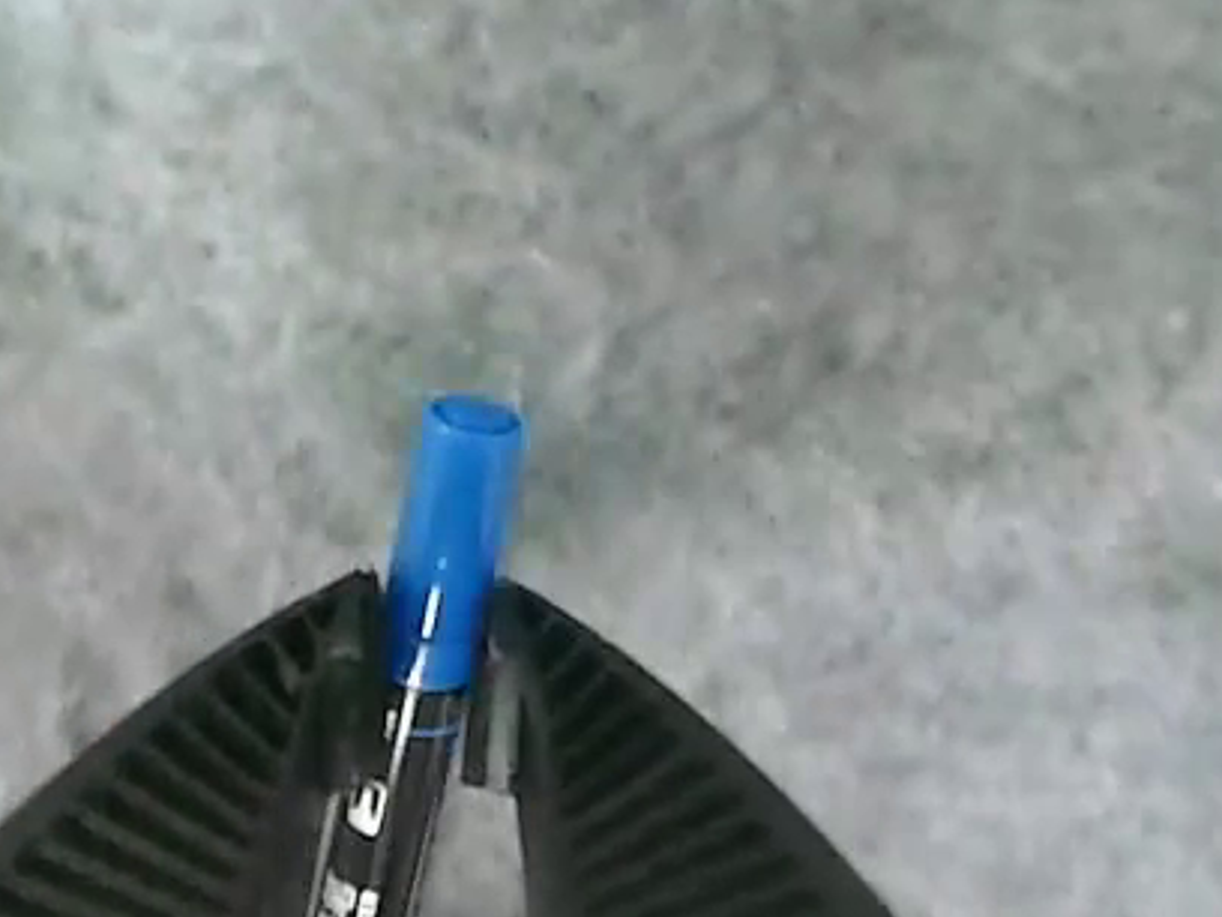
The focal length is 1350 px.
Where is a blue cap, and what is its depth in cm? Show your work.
Location: (450, 489)
Edges: (423, 686), (479, 395)
Size in the image = √((479 − 423)² + (686 − 395)²) = 296 px
Real size ≈ 2.7 cm
Depth = focal length × real size ÷ size in the image = 1350 × 2.7 ÷ 296 = 12.3 cm
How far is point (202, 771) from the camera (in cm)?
10.1
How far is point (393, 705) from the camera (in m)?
0.123
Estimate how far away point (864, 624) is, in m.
0.133
